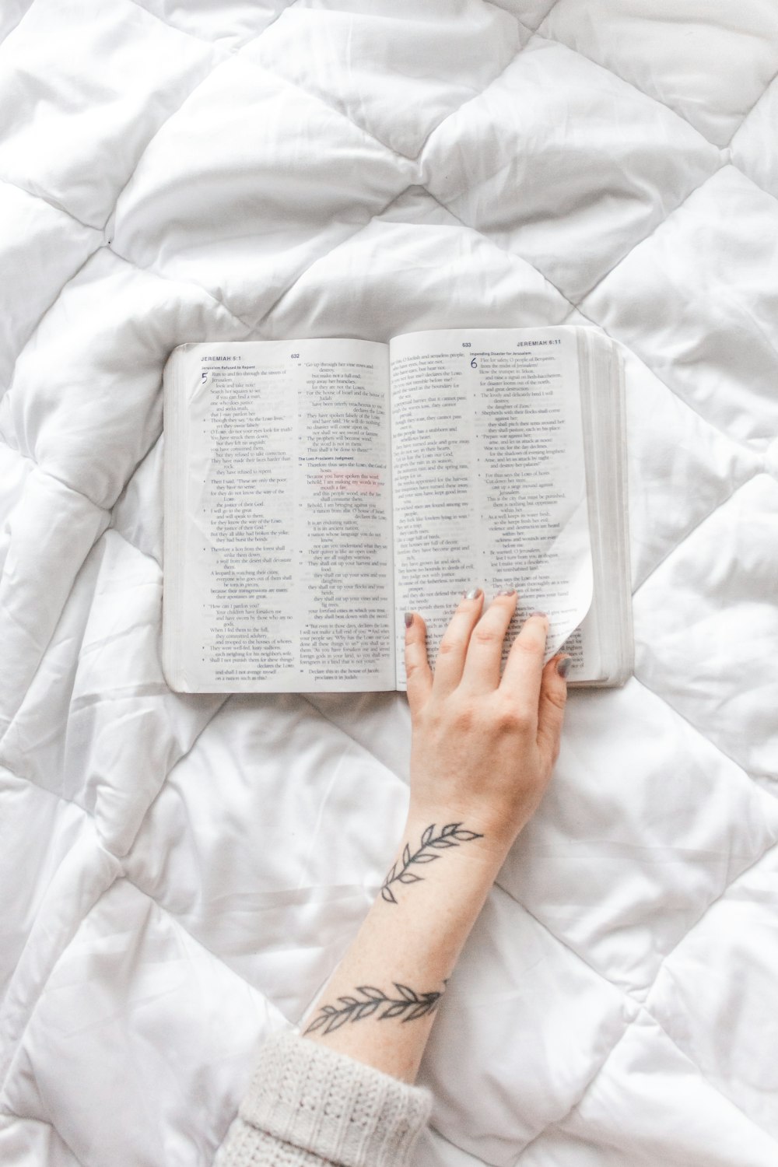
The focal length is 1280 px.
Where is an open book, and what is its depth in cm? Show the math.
Location: (390, 502)
Endpoints: (166, 537), (624, 467)
Size in pixels = √((624 − 166)² + (537 − 467)²) = 463 px
True size ≈ 28.5 cm
Distance = focal length × true size ÷ size in pixels = 1280 × 28.5 ÷ 463 = 78.8 cm
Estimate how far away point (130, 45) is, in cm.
82.6
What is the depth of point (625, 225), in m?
0.801
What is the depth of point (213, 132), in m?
0.802
